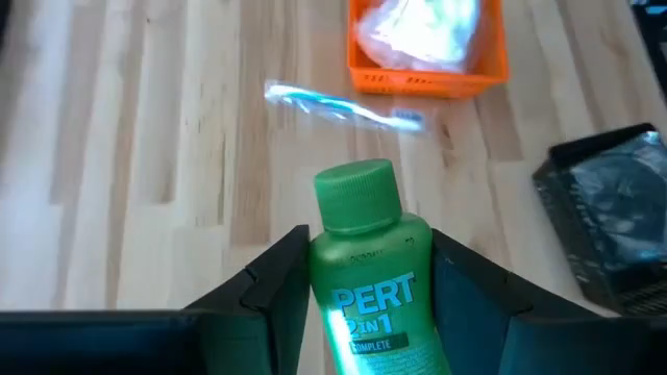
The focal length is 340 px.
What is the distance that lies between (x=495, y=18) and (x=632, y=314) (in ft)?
0.963

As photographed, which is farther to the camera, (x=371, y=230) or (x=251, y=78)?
(x=251, y=78)

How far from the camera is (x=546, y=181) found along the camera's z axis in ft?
1.066

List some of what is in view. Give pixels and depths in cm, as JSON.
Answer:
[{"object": "green bottle", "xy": [367, 273], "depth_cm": 8.8}]

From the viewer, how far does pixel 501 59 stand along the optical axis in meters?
0.318

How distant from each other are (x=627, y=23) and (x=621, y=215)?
0.915ft

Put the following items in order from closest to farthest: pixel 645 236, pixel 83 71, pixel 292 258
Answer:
pixel 292 258
pixel 645 236
pixel 83 71

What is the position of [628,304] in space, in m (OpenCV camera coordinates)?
(0.244, 0.095, 0.278)

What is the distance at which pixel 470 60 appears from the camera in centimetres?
32.2

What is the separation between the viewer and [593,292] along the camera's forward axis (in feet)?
0.994

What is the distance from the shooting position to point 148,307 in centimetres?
29.2

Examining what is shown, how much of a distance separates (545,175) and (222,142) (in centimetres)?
31.8

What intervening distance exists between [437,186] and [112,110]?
1.101 ft

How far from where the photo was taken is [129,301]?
11.48 inches

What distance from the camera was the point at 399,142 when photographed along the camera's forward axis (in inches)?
13.68

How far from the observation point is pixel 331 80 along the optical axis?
36.1cm

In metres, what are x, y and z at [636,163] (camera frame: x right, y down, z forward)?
(0.259, -0.024, 0.287)
